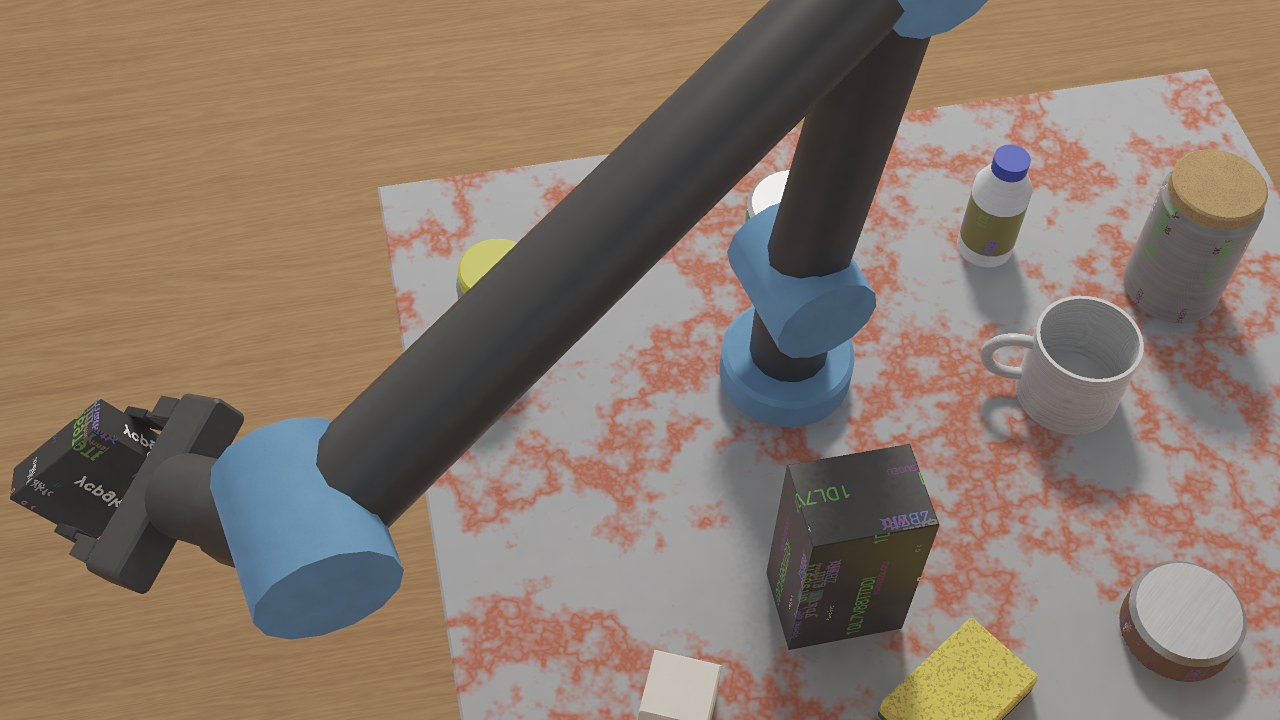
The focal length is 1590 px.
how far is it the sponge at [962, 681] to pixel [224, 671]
approx. 1.15 m
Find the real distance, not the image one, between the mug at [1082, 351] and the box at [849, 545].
approx. 0.38 m
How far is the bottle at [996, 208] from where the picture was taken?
approx. 1.32 m
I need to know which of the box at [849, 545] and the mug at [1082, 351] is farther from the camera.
the mug
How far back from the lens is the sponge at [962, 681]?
approx. 1.13 m
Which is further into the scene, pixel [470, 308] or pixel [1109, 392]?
pixel [1109, 392]
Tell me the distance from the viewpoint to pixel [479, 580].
approx. 1.20 m
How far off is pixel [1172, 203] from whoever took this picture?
approx. 1.26 m
